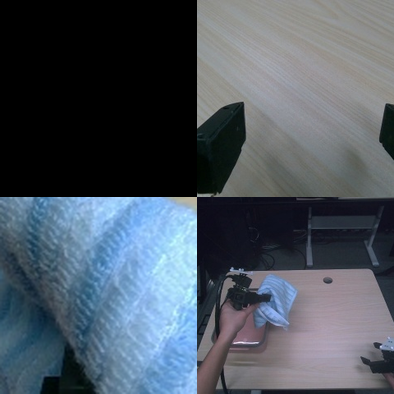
Prompt: In this picture, how far from the camera is pixel x=150, y=335? No need to be exact.
Response: The depth is 8 cm.

Prompt: Camera-to-pixel x=121, y=311 range? No need to be exact.
Response: Somewhere near 8 cm.

Prompt: For this image, determine the depth of pixel x=6, y=250. No need to be exact.
Response: Depth: 11 cm.

Prompt: Give the depth of pixel x=82, y=274 relative to the camera. No need to be exact.
Response: I'd say 9 cm.

Prompt: Give me the depth of pixel x=110, y=372. No need to be exact.
Response: The camera is 8 cm from pixel x=110, y=372.

Prompt: Depth of pixel x=180, y=325 from the viewer? No need to be exact.
Response: Around 8 cm.

Prompt: how far away is pixel x=184, y=318 from the camera in this shot
No need to be exact.
Response: The camera is 8 cm from pixel x=184, y=318.

